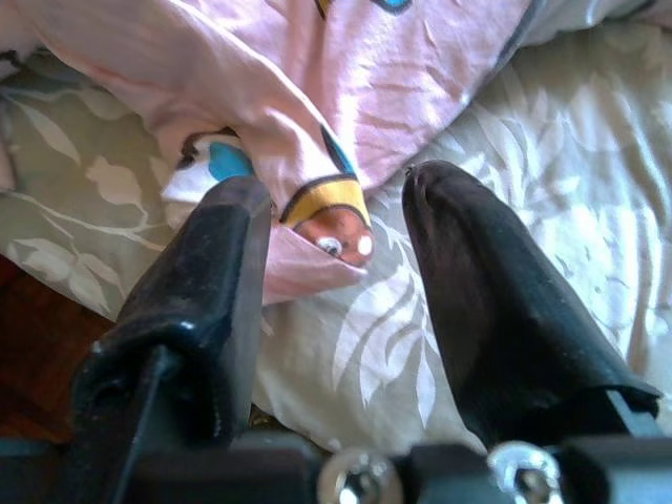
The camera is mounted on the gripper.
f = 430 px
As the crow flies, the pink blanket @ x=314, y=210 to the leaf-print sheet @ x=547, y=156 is 0.17 m.
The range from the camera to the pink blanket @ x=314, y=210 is 0.20 m.
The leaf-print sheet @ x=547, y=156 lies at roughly 0.27 m from the camera.
